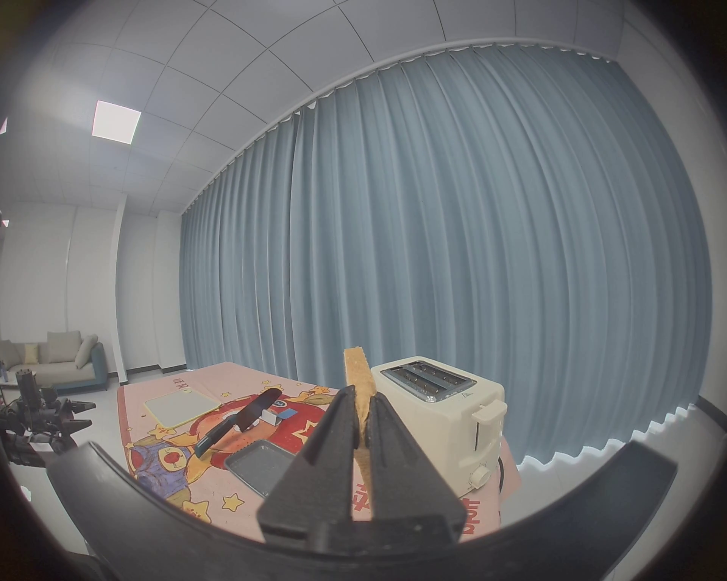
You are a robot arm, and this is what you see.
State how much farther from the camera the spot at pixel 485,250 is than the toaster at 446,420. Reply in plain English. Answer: The gap is 655 mm.
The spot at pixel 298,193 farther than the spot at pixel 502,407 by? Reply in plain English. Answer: 1136 mm.
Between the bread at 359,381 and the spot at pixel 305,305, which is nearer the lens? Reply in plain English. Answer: Going with the bread at 359,381.
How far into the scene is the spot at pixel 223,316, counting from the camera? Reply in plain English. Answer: About 1836 mm.
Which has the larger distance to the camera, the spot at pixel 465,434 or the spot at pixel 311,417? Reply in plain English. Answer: I think the spot at pixel 311,417.
